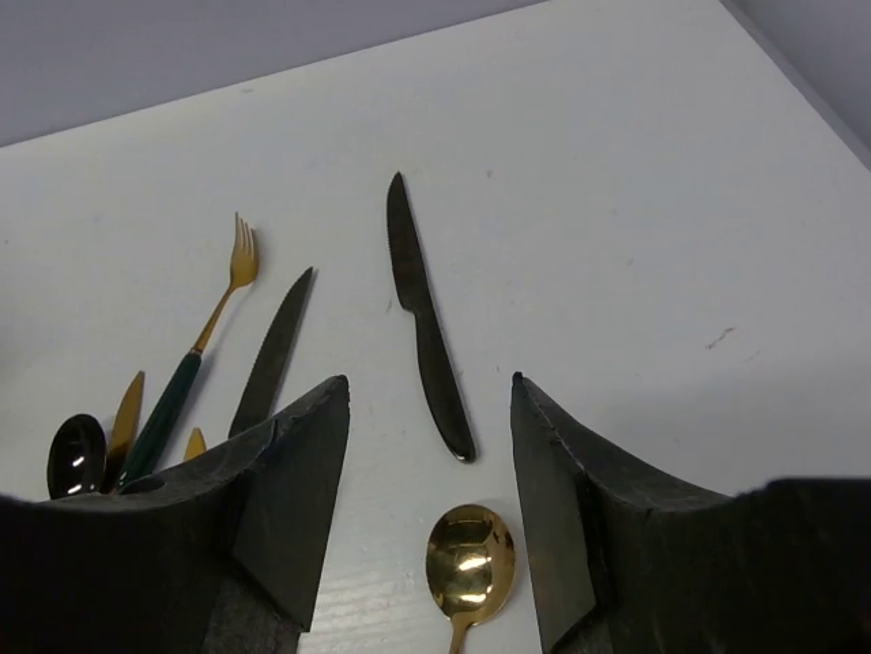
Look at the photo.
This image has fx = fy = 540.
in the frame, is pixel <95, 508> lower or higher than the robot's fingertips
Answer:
Pixel <95, 508> is lower in the frame.
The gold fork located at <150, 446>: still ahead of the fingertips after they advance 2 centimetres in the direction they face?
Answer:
Yes
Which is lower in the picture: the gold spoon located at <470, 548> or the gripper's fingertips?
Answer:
The gold spoon located at <470, 548> is lower in the picture.
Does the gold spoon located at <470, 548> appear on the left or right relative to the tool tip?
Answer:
Confirmed: right.
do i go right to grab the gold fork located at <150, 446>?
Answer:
No
